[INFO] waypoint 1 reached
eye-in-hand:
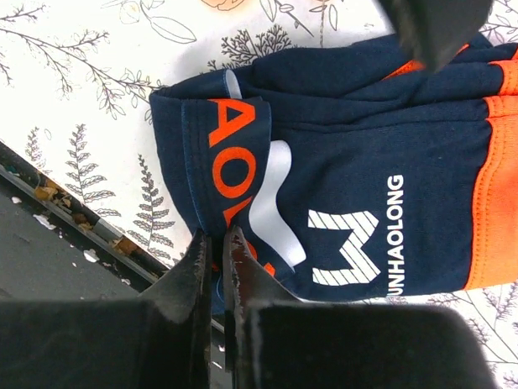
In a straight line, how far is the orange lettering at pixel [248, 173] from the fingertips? ~1.2 in
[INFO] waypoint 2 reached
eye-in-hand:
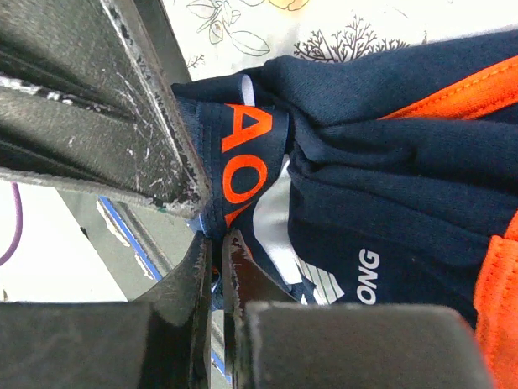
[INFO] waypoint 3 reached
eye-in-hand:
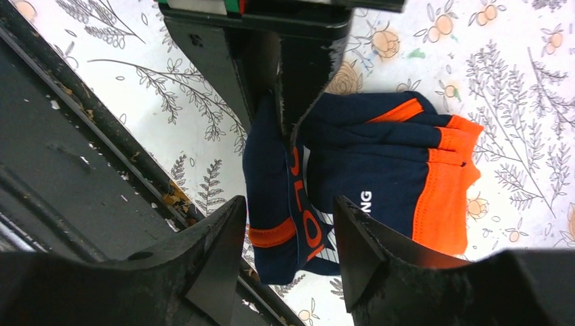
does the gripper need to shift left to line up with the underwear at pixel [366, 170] no
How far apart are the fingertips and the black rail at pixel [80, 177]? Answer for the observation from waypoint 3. ~4.5 in
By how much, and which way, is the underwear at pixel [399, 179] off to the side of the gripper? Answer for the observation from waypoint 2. right 1.8 in
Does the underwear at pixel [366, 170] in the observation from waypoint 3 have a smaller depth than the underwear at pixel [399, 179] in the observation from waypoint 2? no
